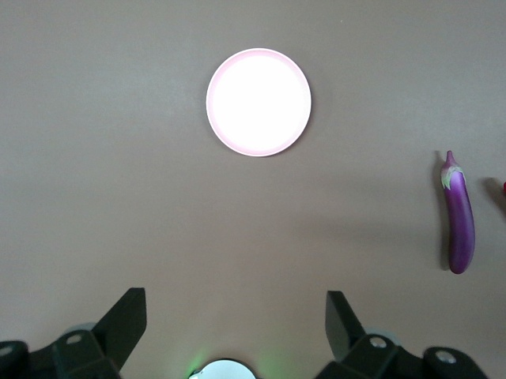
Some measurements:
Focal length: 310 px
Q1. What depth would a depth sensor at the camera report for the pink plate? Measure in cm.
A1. 59 centimetres

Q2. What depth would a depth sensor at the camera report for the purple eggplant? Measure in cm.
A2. 58 centimetres

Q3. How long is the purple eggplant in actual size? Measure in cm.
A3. 23 centimetres

